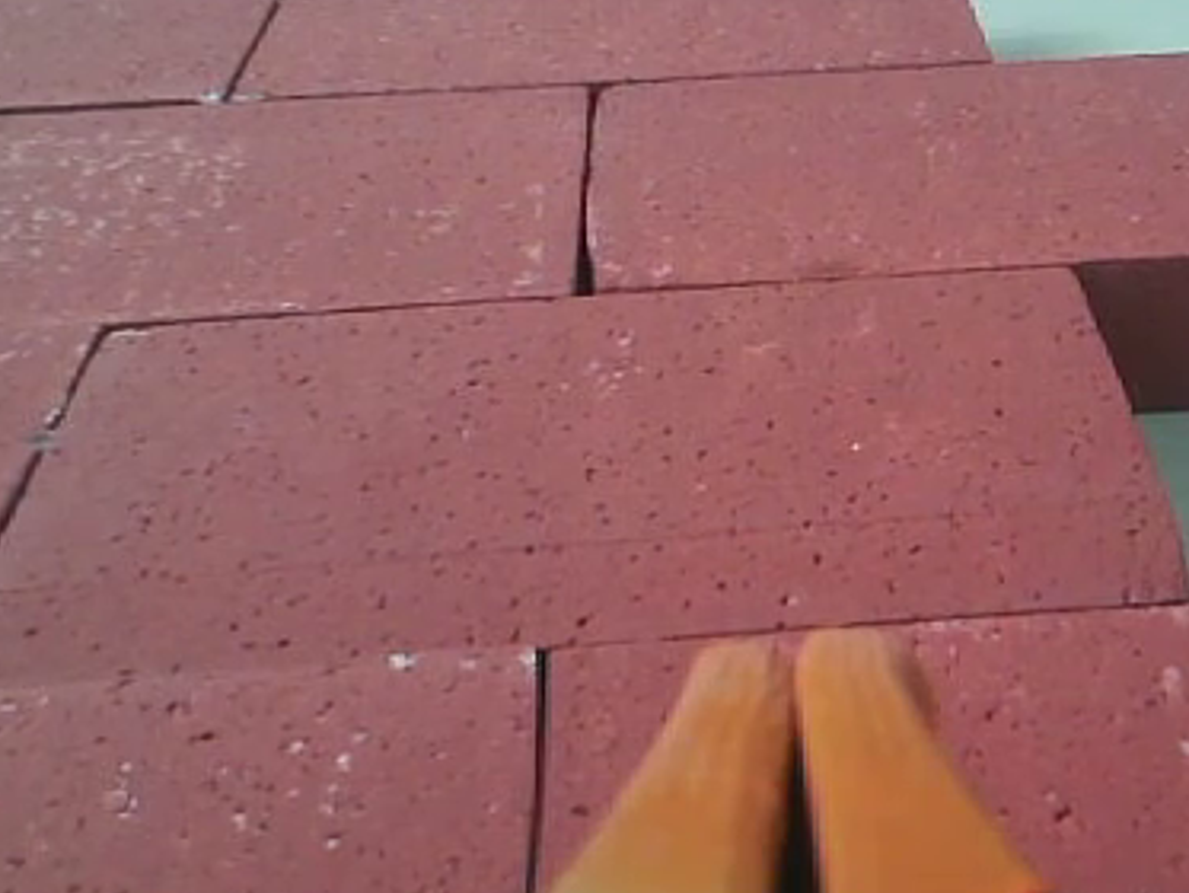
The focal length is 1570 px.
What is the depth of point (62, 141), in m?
0.47
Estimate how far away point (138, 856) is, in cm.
25.7
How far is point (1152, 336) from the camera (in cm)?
41.0
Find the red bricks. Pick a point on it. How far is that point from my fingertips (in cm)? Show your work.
Where the fingertips would meet: pixel (801, 757), depth ≈ 12.0 cm
Red bricks: pixel (591, 454), depth ≈ 33.9 cm
Forward = object depth - fingertip depth = 33.9 - 12.0 = 21.9 cm
Right of the fingertips ≈ -4.6 cm
Down from the fingertips ≈ -0.7 cm
Straight-line distance = √(forward² + right² + down²) = √(21.9² + (-4.6)² + (-0.7)²) = 22.4 cm
